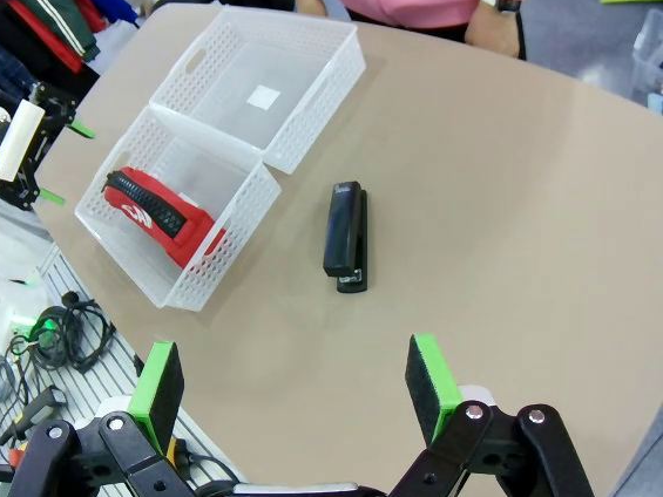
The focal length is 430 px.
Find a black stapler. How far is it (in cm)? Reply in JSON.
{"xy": [346, 251], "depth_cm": 41.2}
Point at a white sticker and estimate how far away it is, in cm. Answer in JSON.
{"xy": [262, 96], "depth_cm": 63.5}
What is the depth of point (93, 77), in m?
1.806
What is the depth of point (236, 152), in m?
0.537
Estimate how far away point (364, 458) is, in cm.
37.2
